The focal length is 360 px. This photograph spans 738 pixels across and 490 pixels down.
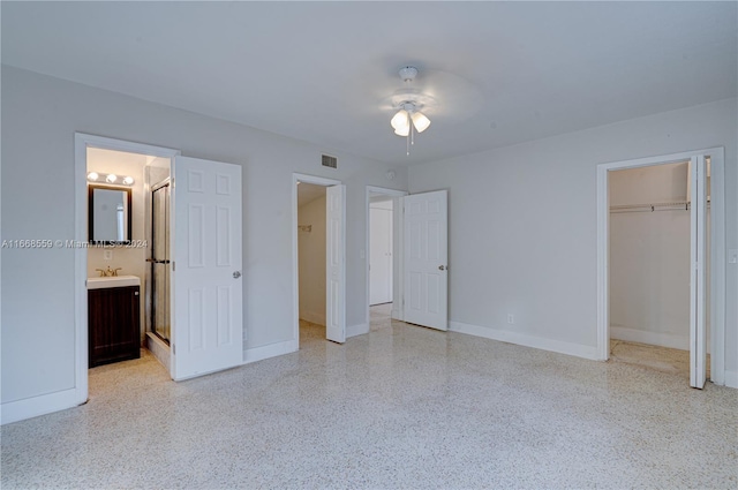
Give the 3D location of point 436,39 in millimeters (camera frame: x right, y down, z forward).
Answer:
(423, -1286, 2256)

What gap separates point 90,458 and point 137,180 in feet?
11.2

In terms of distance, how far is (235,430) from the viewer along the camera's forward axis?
8.09 ft

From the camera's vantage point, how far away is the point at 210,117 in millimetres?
3619

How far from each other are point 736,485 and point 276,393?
297 centimetres

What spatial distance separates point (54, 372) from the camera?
2.75 metres

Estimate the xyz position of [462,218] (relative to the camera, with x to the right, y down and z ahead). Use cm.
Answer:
(135, -38, 518)

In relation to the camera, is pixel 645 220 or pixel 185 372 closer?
pixel 185 372

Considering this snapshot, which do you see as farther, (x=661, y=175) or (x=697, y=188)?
(x=661, y=175)

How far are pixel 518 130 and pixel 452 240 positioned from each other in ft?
5.88

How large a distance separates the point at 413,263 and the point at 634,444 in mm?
3624

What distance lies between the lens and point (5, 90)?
8.45 feet

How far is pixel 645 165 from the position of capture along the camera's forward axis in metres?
3.71

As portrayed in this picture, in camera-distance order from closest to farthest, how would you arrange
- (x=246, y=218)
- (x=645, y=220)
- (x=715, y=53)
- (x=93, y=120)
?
1. (x=715, y=53)
2. (x=93, y=120)
3. (x=246, y=218)
4. (x=645, y=220)

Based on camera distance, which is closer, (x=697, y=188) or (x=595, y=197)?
(x=697, y=188)

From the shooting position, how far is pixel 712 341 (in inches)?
129

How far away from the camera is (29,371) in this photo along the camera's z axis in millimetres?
2654

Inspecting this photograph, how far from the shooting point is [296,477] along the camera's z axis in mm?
1979

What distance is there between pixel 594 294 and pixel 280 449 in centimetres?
356

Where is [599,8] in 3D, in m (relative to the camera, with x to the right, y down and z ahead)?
(1.26, -1.29, 1.97)

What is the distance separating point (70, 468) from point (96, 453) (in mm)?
147

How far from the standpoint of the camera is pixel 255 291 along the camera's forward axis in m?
3.94

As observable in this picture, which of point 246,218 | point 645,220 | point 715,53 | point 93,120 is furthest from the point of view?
point 645,220
